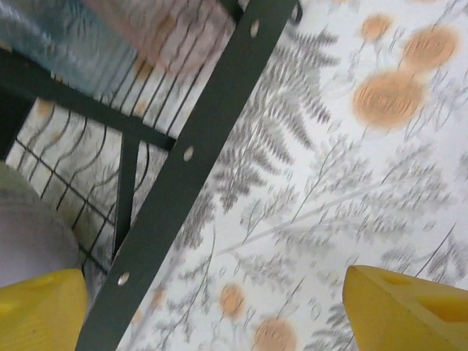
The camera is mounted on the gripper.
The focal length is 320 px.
**Which way is the pink cup at column 160, row 15 from the fingertips, left or right, and how far?**
Left: 4.0 cm

**Distance from the end of the fingers to the bluish cup at column 22, row 15, please.**
26.4 cm

**How far does the arm still need to advance before the fingertips are even with the pink cup at column 160, row 15?**
21.2 cm

